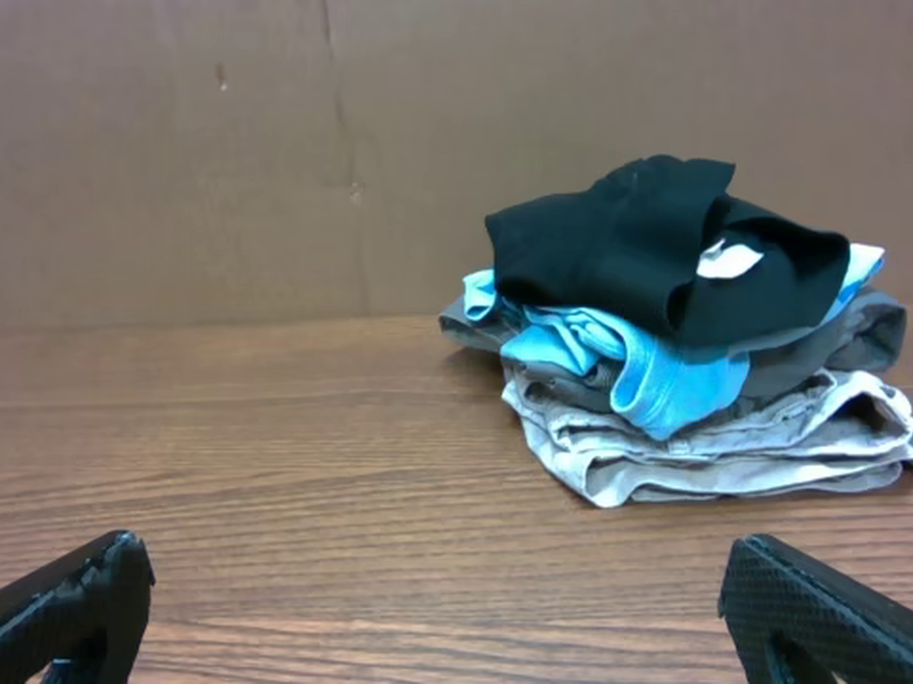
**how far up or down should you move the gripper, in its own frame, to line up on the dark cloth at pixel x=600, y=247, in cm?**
3.5 down

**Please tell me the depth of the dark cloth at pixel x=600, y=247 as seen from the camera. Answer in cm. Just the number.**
37.8

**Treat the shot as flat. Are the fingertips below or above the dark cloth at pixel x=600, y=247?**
below

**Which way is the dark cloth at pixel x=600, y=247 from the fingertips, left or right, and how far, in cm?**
9.8 to the right

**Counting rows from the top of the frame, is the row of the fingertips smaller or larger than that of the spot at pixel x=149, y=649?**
smaller

